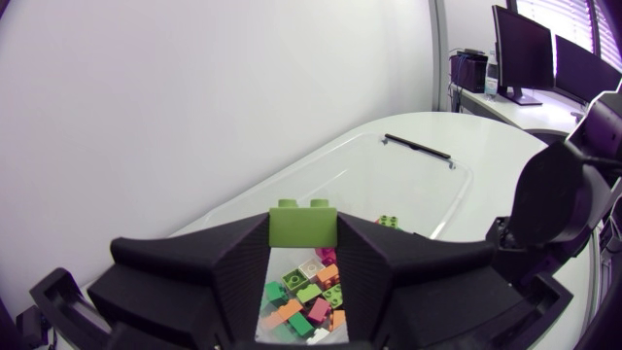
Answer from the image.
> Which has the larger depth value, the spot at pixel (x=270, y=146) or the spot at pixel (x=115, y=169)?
spot at pixel (x=270, y=146)
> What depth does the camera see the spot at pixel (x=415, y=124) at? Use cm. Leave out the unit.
72.8
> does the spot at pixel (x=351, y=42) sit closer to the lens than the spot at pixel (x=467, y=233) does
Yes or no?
No.
